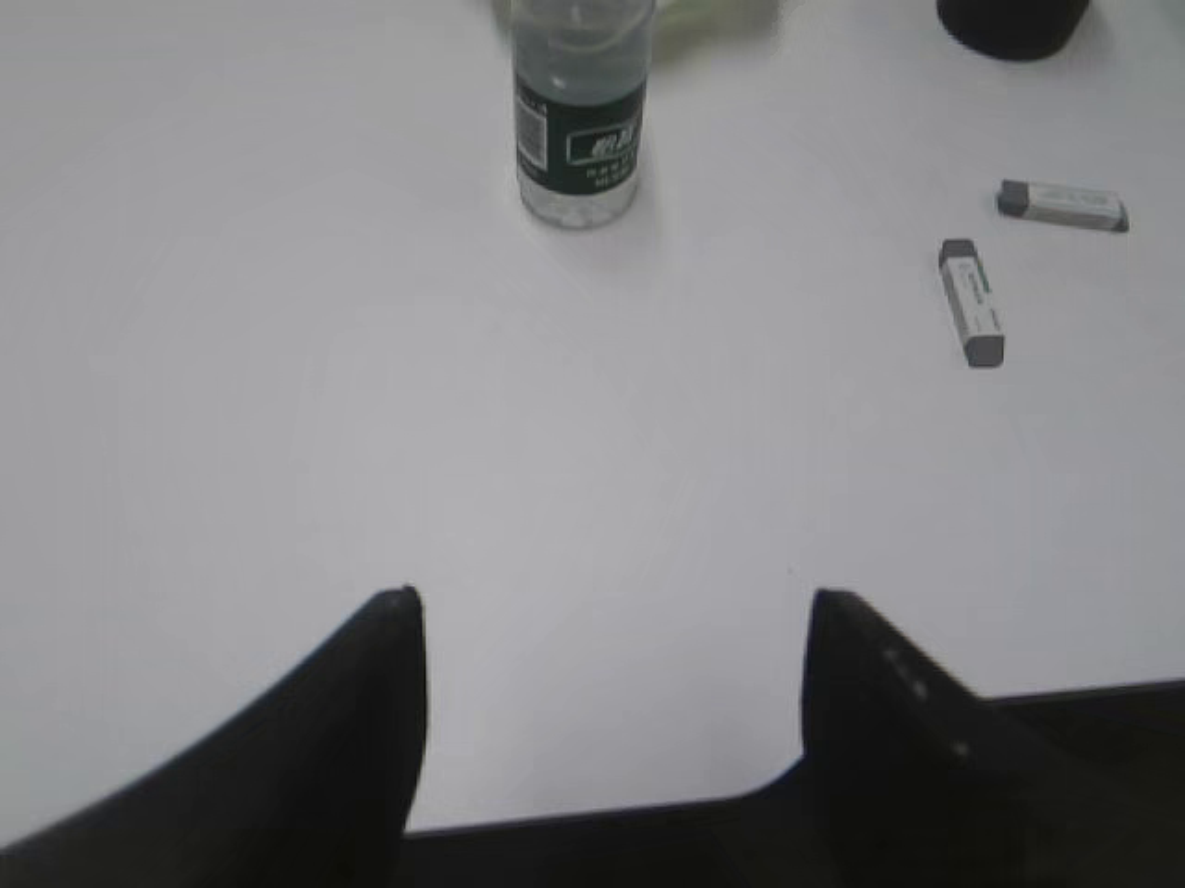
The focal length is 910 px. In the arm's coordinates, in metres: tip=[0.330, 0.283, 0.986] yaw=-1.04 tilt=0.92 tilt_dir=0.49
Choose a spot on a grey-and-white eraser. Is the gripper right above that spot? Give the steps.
Grey-and-white eraser: pixel (969, 291)
Going straight down, the gripper lands at: (568, 857)
Offset right in the picture ≈ 0.180 m
Offset up in the picture ≈ 0.237 m
Picture right, in the arm's axes = (cos(yaw), sin(yaw)) = (cos(-1.04), sin(-1.04)) = (0.506, -0.862)
Picture up, in the arm's axes = (-sin(yaw), cos(yaw)) = (0.862, 0.506)
Move = offset right * picture right + offset up * picture up = 0.180 * (0.506, -0.862) + 0.237 * (0.862, 0.506) = (0.295, -0.035) m
New position = tip + move = (0.330, 0.283) + (0.295, -0.035) = (0.625, 0.248) m
Length of the move = sqrt(0.295^2 + (-0.035)^2) = 0.297 m
Lined up (within 0.02 m)? 0.297 >= 0.02, so no
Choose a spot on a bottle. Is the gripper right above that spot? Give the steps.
Bottle: pixel (582, 50)
Going straight down, the gripper lands at: (568, 857)
Offset right in the picture ≈ -0.004 m
Offset up in the picture ≈ 0.277 m
Picture right, in the arm's axes = (cos(yaw), sin(yaw)) = (cos(-1.04), sin(-1.04)) = (0.506, -0.862)
Picture up, in the arm's axes = (-sin(yaw), cos(yaw)) = (0.862, 0.506)
Move = offset right * picture right + offset up * picture up = -0.004 * (0.506, -0.862) + 0.277 * (0.862, 0.506) = (0.237, 0.144) m
New position = tip + move = (0.330, 0.283) + (0.237, 0.144) = (0.567, 0.427) m
Length of the move = sqrt(0.237^2 + 0.144^2) = 0.277 m
Lined up (within 0.02 m)? 0.277 >= 0.02, so no
